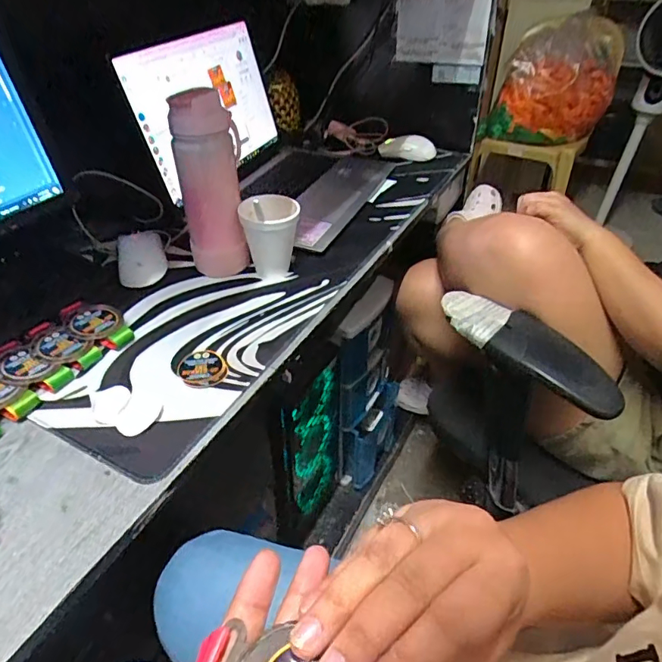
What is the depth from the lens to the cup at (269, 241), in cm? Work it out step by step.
Opposite edges: (268, 194), (268, 278)
Actual span across the view: about 11.0 cm
Apparent span = 278 - 194 = 84 px
Focal length: about 490 px
Distance from the camera = focal length * actual span / apparent span = 490 * 11.0 / 84 = 64.2 cm
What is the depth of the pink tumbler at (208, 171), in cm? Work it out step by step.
Opposite edges: (196, 88), (230, 275)
Actual span across the view: about 24.4 cm
Apparent span = sqrt((230 - 196)^2 + (275 - 88)^2) = 190 px
Distance from the camera = focal length * actual span / apparent span = 490 * 24.4 / 190 = 62.9 cm
